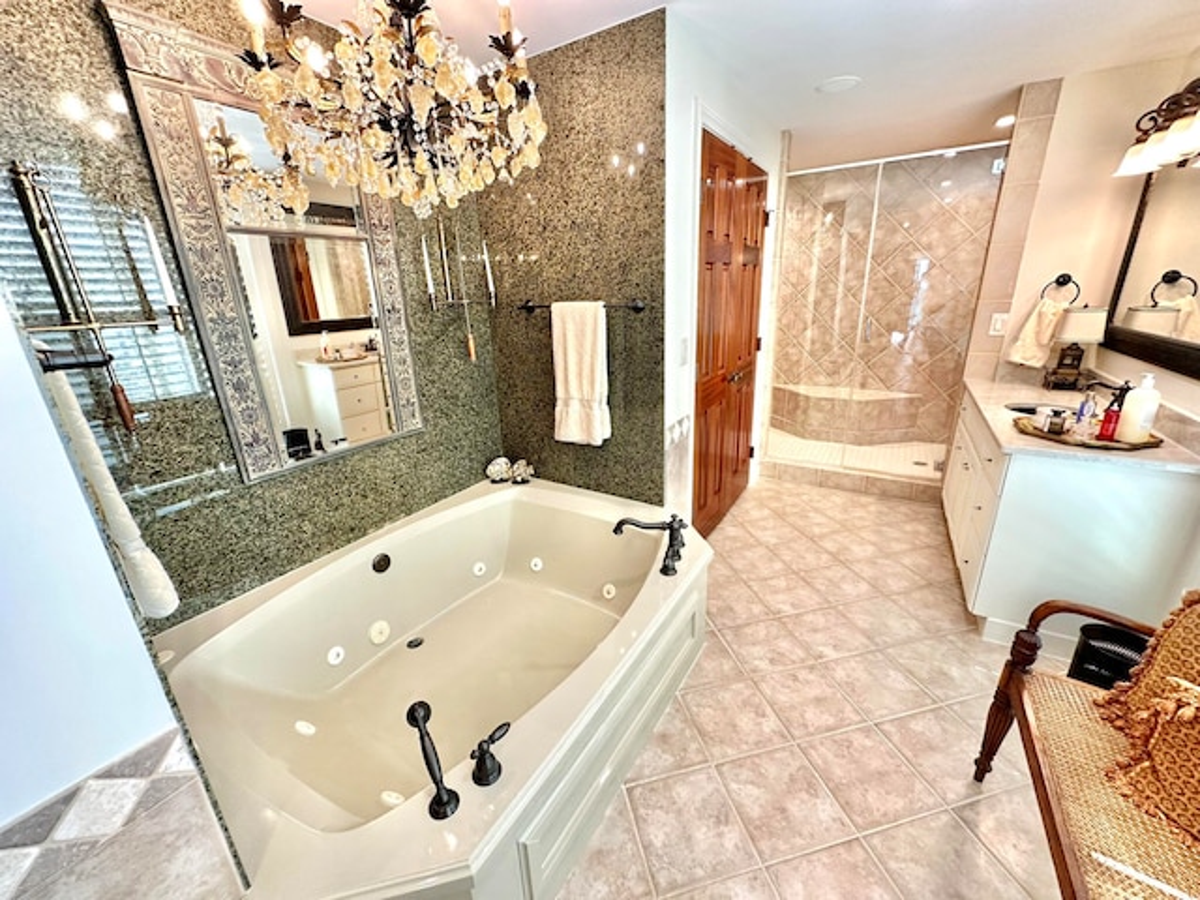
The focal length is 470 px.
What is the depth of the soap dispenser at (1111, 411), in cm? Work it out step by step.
Opposite edges: (1108, 384), (1108, 441)
Physical size: about 21.3 cm
Apparent size = 441 - 384 = 57 px
Depth = focal length * physical size / apparent size = 470 * 21.3 / 57 = 175.6 cm
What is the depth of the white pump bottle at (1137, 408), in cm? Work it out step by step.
Opposite edges: (1151, 373), (1130, 444)
Physical size: about 26.6 cm
Apparent size = sqrt((1151 - 1130)^2 + (444 - 373)^2) = 74 px
Depth = focal length * physical size / apparent size = 470 * 26.6 / 74 = 168.9 cm
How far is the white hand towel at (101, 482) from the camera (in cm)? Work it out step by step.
Opposite edges: (59, 371), (166, 618)
Physical size: about 36.6 cm
Apparent size = sqrt((166 - 59)^2 + (618 - 371)^2) = 269 px
Depth = focal length * physical size / apparent size = 470 * 36.6 / 269 = 63.9 cm
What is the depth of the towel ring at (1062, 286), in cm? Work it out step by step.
Opposite edges: (1040, 292), (1081, 292)
Physical size: about 21.4 cm
Apparent size = 1081 - 1040 = 41 px
Depth = focal length * physical size / apparent size = 470 * 21.4 / 41 = 245.3 cm
